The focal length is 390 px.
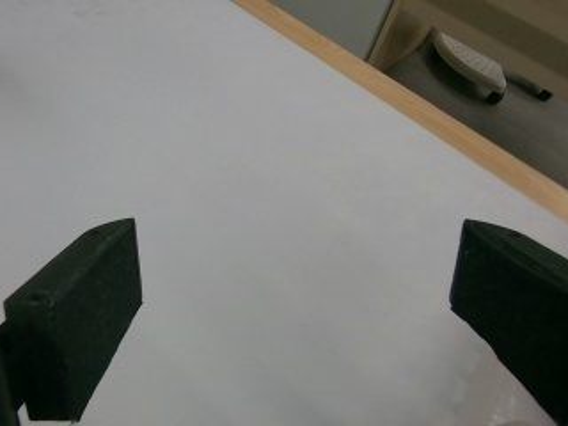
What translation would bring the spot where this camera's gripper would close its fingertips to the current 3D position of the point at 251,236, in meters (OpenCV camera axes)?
(-0.027, 0.011, 0.170)

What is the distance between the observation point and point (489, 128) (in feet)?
5.282

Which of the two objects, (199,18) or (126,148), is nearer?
(126,148)

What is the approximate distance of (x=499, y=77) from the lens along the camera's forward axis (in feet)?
5.487

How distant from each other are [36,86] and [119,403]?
0.277m

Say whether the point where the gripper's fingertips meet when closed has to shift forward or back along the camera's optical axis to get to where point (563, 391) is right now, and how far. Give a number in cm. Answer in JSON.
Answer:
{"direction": "back", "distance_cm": 4.1}

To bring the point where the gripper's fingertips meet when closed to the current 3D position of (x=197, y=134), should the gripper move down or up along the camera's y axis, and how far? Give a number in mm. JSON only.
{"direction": "up", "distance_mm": 75}

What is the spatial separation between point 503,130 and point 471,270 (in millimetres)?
1790

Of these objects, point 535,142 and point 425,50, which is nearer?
point 535,142

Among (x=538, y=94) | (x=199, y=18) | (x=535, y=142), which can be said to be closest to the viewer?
(x=199, y=18)

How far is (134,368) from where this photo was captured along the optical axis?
20.9 centimetres

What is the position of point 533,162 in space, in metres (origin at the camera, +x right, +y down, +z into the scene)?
(0.961, -0.196, 1.538)

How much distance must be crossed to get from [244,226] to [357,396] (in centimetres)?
13.5

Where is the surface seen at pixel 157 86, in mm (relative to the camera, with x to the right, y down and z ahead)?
(-121, -121, 359)

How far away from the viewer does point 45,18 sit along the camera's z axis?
38.1 centimetres

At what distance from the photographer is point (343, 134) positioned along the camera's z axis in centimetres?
38.2

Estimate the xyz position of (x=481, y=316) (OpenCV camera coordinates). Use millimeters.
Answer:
(45, 24, 90)

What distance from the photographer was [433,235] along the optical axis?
329 millimetres

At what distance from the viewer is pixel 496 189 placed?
1.268 feet

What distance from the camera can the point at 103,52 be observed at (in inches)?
14.61

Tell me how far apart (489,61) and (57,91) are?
1.856m

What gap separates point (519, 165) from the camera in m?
0.455

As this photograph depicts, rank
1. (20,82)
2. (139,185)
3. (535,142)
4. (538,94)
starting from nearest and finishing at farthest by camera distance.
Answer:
(139,185), (20,82), (535,142), (538,94)

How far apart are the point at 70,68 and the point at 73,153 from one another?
4.40 inches

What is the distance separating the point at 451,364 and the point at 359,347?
2.55 inches

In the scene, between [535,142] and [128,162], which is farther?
[535,142]

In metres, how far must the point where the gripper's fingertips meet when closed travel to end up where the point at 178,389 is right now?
0.144
